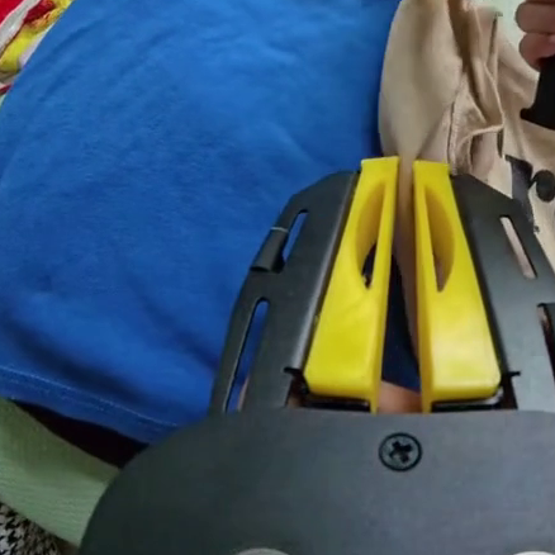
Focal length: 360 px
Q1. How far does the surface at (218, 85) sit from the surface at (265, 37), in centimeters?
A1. 5.9

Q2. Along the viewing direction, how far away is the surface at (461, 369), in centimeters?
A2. 6.4

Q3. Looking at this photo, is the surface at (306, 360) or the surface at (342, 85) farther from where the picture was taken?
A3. surface at (342, 85)

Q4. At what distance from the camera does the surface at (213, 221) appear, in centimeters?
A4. 18.0

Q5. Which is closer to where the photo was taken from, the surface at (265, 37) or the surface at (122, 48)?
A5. surface at (122, 48)

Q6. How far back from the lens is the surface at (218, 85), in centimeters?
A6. 18.6

